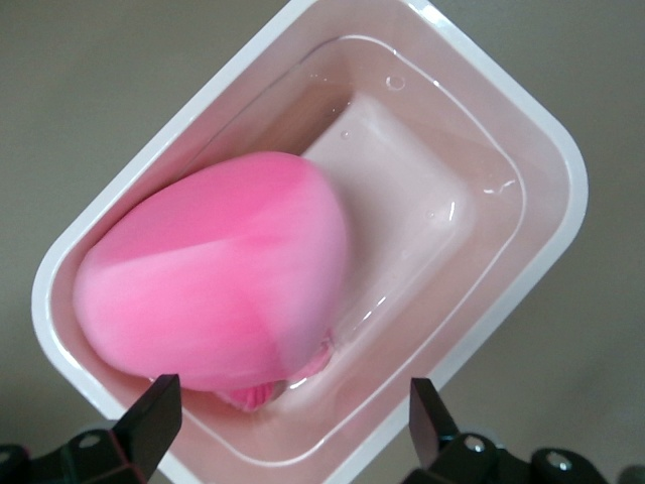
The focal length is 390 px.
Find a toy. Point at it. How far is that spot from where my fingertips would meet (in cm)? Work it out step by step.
Where the fingertips would meet: at (299, 385), depth ≈ 16.4 cm
Toy: at (212, 282), depth ≈ 24.6 cm
Forward = object depth − fingertip depth = 24.6 − 16.4 = 8.2 cm
Right of the fingertips ≈ -6.0 cm
Down from the fingertips ≈ -3.5 cm
Straight-line distance = √(forward² + right² + down²) = √(8.2² + (-6.0)² + (-3.5)²) = 10.7 cm
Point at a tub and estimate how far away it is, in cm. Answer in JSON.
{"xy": [565, 171], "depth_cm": 24.6}
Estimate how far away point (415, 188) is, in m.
0.385
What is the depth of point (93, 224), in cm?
24.4
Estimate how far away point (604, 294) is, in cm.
38.3
